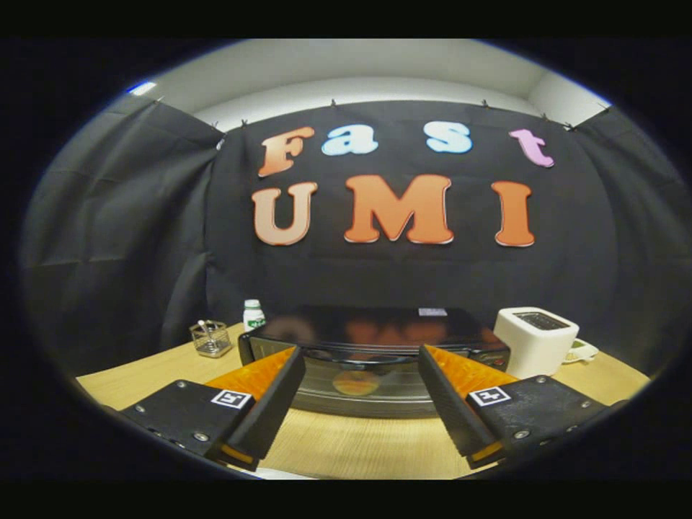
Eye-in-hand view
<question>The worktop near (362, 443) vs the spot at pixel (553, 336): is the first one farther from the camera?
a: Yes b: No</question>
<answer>b</answer>
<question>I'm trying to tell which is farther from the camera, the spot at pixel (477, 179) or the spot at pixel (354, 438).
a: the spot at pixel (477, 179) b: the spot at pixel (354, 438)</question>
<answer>a</answer>
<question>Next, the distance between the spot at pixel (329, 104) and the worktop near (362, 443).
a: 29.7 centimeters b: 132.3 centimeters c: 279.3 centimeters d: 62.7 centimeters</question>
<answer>b</answer>
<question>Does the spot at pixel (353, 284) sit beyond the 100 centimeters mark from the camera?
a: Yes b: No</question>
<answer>b</answer>
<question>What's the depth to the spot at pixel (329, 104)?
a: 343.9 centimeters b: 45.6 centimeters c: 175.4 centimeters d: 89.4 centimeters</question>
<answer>d</answer>
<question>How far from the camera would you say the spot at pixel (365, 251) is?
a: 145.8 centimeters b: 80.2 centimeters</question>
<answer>b</answer>
